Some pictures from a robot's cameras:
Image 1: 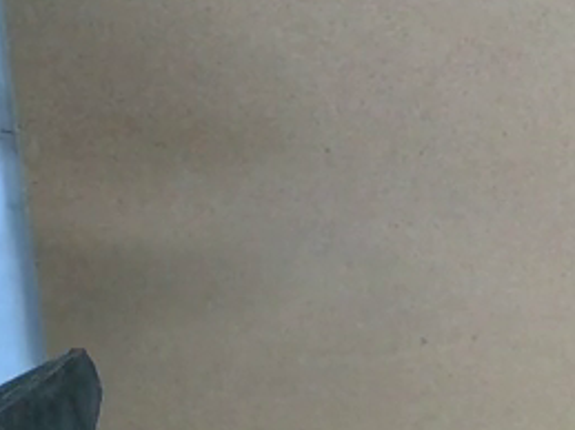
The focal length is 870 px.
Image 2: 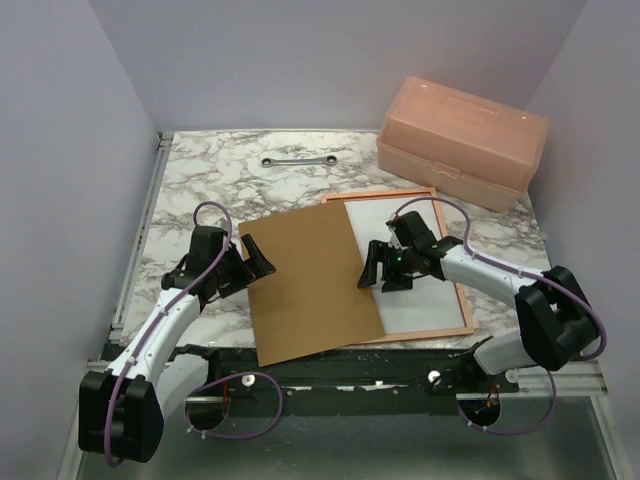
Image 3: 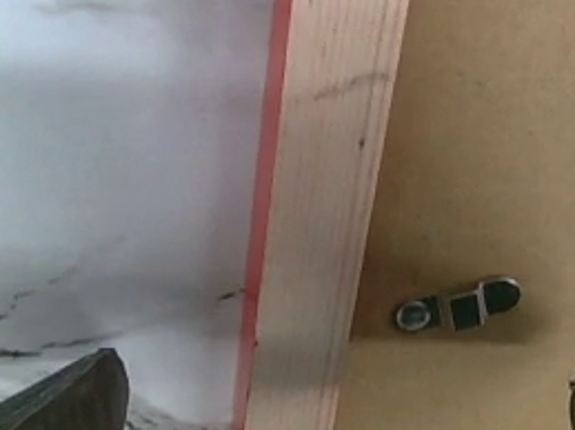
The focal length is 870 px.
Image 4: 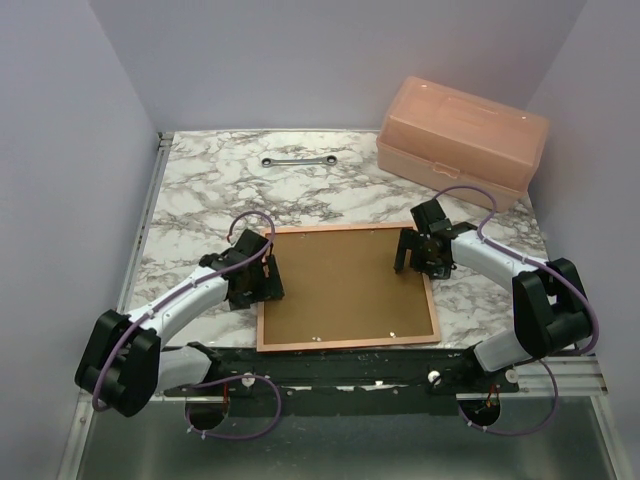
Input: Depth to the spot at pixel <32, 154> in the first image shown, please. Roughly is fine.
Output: about 0.18 m
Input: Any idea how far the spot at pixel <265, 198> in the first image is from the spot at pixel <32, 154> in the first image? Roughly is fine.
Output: about 0.05 m
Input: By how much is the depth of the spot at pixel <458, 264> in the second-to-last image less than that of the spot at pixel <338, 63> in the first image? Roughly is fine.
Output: 0.04 m
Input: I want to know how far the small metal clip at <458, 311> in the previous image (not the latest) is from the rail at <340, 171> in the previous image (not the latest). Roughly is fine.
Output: about 0.04 m
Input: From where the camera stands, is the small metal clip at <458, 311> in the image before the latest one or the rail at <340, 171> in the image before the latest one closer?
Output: the rail
